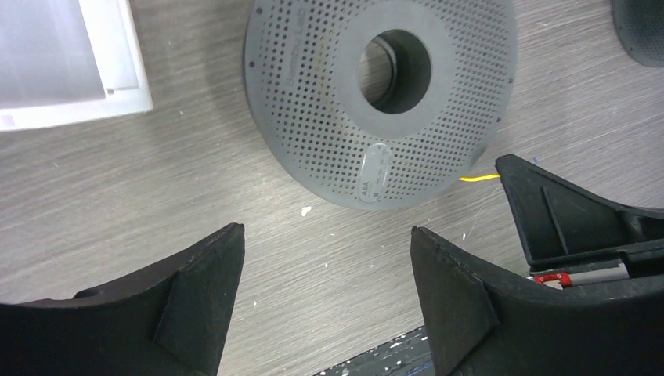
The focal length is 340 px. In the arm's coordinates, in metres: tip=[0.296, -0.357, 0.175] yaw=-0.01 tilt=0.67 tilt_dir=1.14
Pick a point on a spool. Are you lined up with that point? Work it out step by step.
Spool: pixel (381, 94)
Where the gripper would land, going straight down: (273, 165)
Error right in the picture ≈ 0.097 m
Error up in the picture ≈ 0.059 m
Picture right, in the arm's axes = (cos(yaw), sin(yaw)) = (cos(-0.01), sin(-0.01)) = (1.000, -0.010)
Picture up, in the arm's axes = (-sin(yaw), cos(yaw)) = (0.010, 1.000)
Move = error right × picture right + error up × picture up = 0.097 × (1.000, -0.010) + 0.059 × (0.010, 1.000) = (0.098, 0.058) m
Target = tip + move = (0.296, -0.357) + (0.098, 0.058) = (0.394, -0.299) m
Distance to move = √(0.098² + 0.058²) = 0.114 m
Lined up (within 0.02 m)? 0.114 ≥ 0.02, so no
